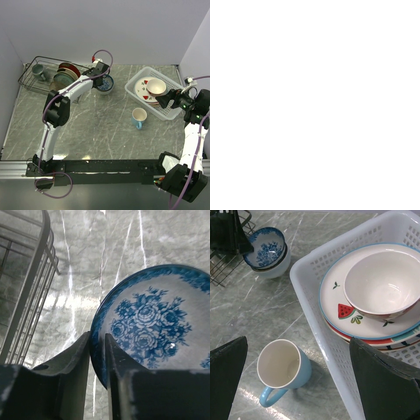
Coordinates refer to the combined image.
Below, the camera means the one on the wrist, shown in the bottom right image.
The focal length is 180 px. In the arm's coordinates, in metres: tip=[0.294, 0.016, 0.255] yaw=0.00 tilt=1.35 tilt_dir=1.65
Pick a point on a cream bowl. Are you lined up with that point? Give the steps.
Cream bowl: at (385, 283)
Spot straight below the gripper: (331, 371)
Offset right in the image ≈ 0.099 m
Offset up in the image ≈ 0.134 m
Image right, in the arm's axes = (cos(yaw), sin(yaw)) = (cos(0.00), sin(0.00)) = (1.000, 0.000)
Image up, in the arm's axes = (-sin(yaw), cos(yaw)) = (0.000, 1.000)
Move = offset right × image right + offset up × image up = 0.099 × (1.000, 0.000) + 0.134 × (0.000, 1.000) = (0.099, 0.134) m
New position = tip + move = (0.294, 0.016) + (0.099, 0.134) = (0.393, 0.150) m
Length of the move = √(0.099² + 0.134²) = 0.167 m
Lined up (within 0.02 m)? 0.167 ≥ 0.02, so no
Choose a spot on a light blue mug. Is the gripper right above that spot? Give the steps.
Light blue mug: at (284, 368)
Spot straight below the gripper: (331, 371)
Offset right in the image ≈ -0.116 m
Offset up in the image ≈ 0.026 m
Image right, in the arm's axes = (cos(yaw), sin(yaw)) = (cos(0.00), sin(0.00)) = (1.000, 0.000)
Image up, in the arm's axes = (-sin(yaw), cos(yaw)) = (0.000, 1.000)
Move = offset right × image right + offset up × image up = -0.116 × (1.000, 0.000) + 0.026 × (0.000, 1.000) = (-0.116, 0.026) m
New position = tip + move = (0.294, 0.016) + (-0.116, 0.026) = (0.178, 0.042) m
Length of the move = √((-0.116)² + 0.026²) = 0.119 m
Lined up (within 0.02 m)? 0.119 ≥ 0.02, so no
